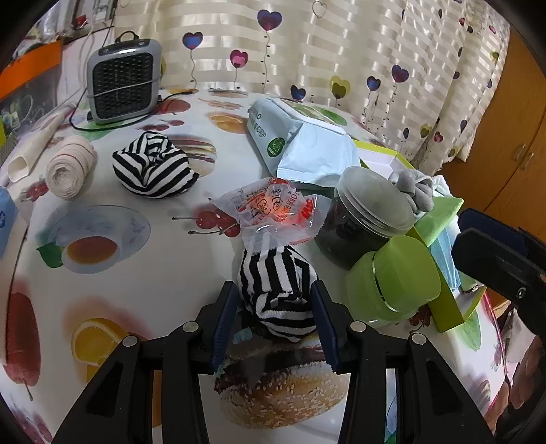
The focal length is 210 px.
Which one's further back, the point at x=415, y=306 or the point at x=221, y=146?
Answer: The point at x=221, y=146
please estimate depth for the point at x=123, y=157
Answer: 5.6 in
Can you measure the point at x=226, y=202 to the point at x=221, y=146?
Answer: 4.4 in
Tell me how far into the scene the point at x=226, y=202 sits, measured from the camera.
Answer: 6.4 in
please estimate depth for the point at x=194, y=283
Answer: 5.1 in
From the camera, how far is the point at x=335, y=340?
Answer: 2.8 in
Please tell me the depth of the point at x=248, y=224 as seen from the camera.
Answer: 5.9 in
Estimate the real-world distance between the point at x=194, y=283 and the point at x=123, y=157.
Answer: 5.0 in
